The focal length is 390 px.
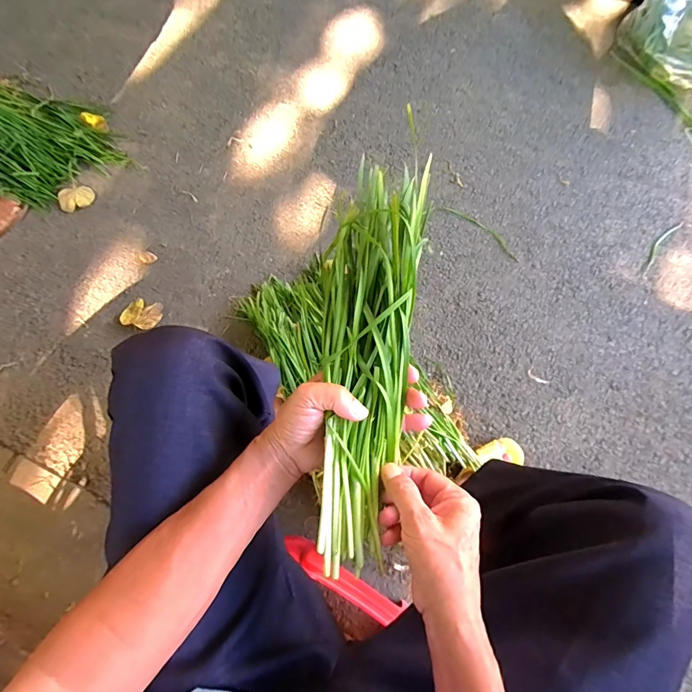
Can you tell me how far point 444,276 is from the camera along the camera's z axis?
86.5 centimetres

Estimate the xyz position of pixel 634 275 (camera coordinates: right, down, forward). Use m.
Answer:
(0.635, -0.154, 0.856)

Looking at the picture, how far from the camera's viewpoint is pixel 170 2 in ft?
3.536

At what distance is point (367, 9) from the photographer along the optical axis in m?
1.077

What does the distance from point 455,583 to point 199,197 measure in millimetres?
939

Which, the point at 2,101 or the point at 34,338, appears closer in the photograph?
the point at 34,338

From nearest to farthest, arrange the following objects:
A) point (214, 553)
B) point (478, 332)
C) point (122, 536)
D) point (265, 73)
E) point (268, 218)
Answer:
point (214, 553) < point (122, 536) < point (478, 332) < point (268, 218) < point (265, 73)

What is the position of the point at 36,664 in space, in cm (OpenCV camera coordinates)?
(-19.8, 20.4, 24.9)

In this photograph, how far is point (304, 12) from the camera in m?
1.081

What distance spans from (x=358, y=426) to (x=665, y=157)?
1.108 meters

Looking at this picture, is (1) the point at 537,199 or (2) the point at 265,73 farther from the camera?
(2) the point at 265,73

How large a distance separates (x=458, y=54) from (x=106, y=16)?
3.177 feet

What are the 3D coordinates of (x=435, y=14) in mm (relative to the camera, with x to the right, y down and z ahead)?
(246, -913, 1072)

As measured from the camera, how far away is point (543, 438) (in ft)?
2.495

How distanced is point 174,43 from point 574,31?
3.531ft

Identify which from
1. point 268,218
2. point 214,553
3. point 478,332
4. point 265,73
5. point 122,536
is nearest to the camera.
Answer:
point 214,553

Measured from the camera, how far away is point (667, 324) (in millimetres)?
821

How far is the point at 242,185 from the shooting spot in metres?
0.935

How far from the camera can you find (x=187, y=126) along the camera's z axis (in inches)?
38.70

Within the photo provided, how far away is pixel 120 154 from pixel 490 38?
101.3cm

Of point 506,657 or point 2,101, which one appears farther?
point 2,101

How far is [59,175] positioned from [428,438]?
3.402ft

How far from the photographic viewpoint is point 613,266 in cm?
86.4
